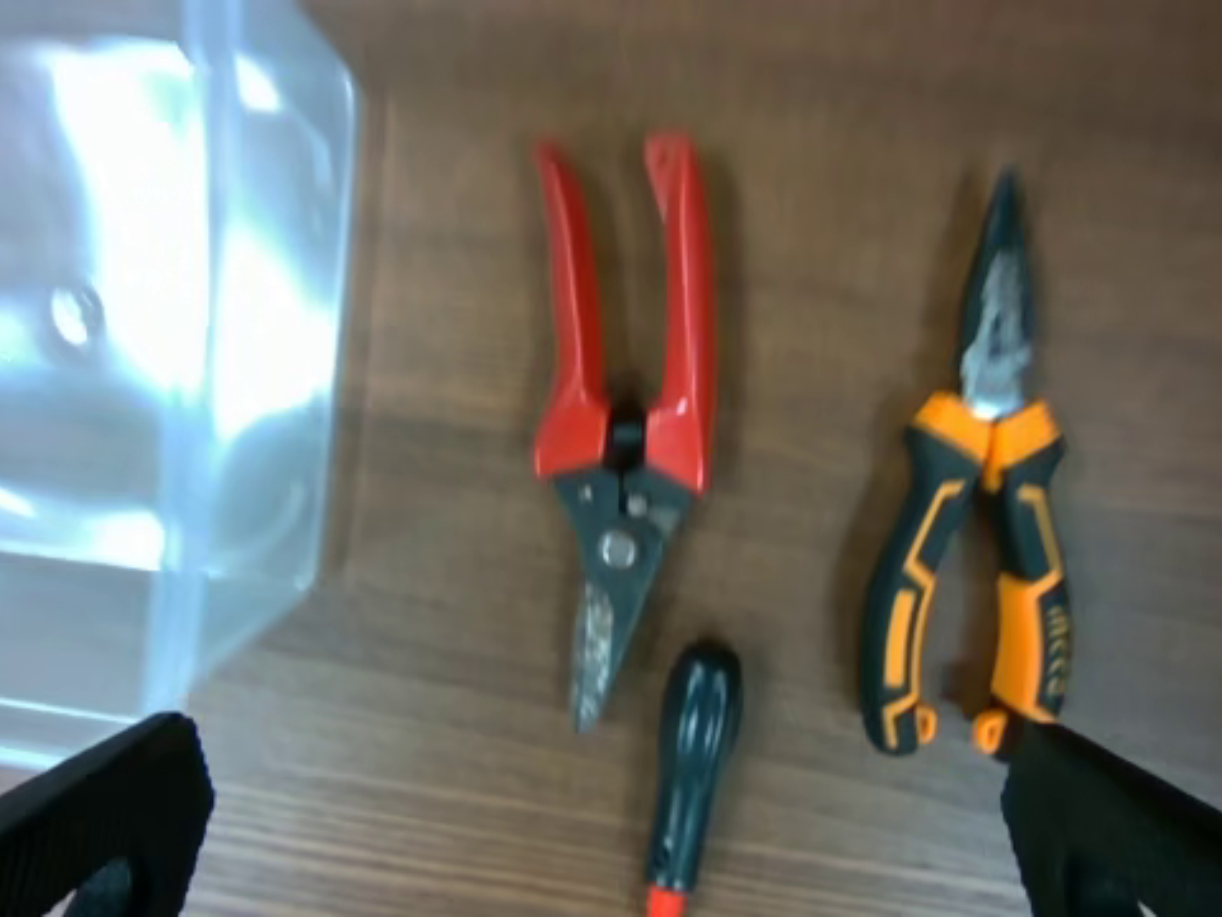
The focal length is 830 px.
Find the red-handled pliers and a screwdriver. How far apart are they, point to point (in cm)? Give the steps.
Red-handled pliers: at (625, 454), depth ≈ 23.7 cm
Screwdriver: at (703, 683), depth ≈ 23.4 cm
Offset across the image ≈ 6.9 cm
Depth offset = 23.7 - 23.4 = 0.3 cm
Total distance = √(offset across the image² + depth offset²) = √(6.9² + 0.3²) = 6.9 cm
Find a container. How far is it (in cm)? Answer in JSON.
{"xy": [82, 156], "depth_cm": 25.1}
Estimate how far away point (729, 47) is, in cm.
23.4
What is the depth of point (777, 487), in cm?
24.6
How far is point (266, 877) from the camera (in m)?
0.272
